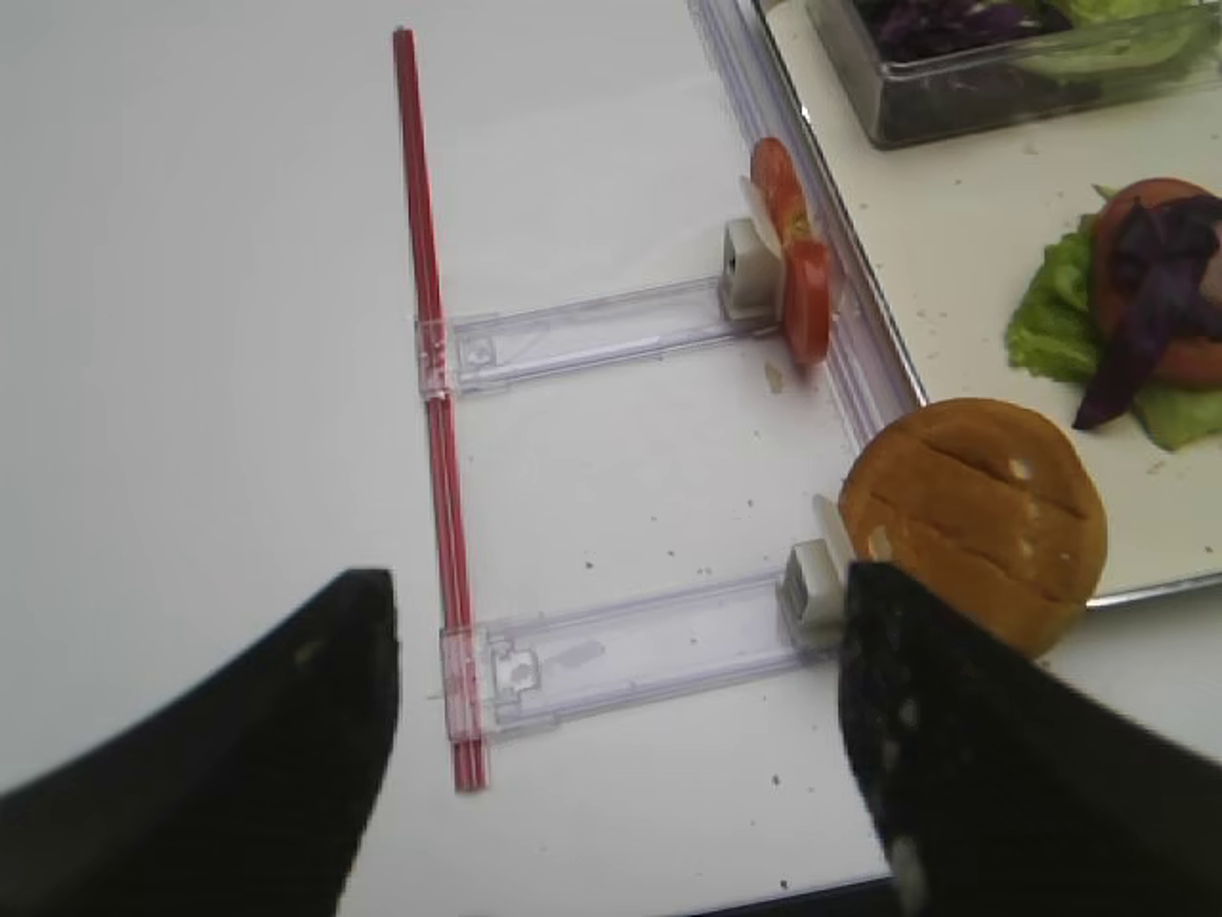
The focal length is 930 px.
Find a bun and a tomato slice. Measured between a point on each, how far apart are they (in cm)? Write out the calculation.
Bun: pixel (974, 495), depth ≈ 29.1 cm
Tomato slice: pixel (808, 268), depth ≈ 33.9 cm
Offset across the image ≈ 8.8 cm
Depth offset = 33.9 - 29.1 = 4.8 cm
Distance = √(offset across the image² + depth offset²) = √(8.8² + 4.8²) = 10.0 cm
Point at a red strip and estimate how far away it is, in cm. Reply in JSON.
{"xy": [447, 505], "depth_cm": 36.4}
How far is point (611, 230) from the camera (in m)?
0.431
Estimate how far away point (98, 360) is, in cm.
41.4
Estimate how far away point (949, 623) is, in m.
0.098
